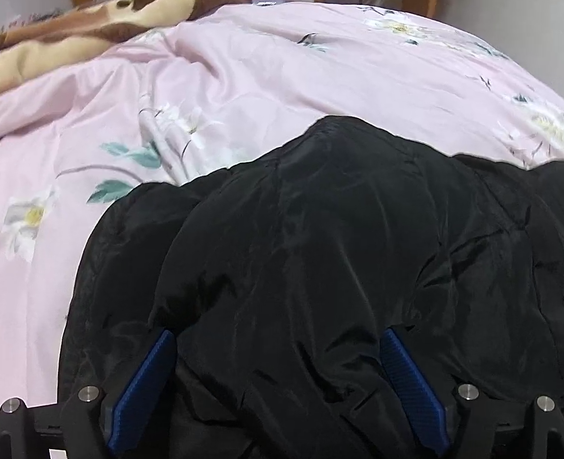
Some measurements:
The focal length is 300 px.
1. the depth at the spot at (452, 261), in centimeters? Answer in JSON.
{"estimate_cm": 12.5}
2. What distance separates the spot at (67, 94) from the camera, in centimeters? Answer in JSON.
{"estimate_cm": 34.0}
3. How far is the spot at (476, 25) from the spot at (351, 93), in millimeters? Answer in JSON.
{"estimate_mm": 2005}
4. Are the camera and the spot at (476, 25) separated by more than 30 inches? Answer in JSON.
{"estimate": true}
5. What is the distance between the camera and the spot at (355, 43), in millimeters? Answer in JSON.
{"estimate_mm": 458}
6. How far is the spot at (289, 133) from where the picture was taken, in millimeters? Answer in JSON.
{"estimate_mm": 279}
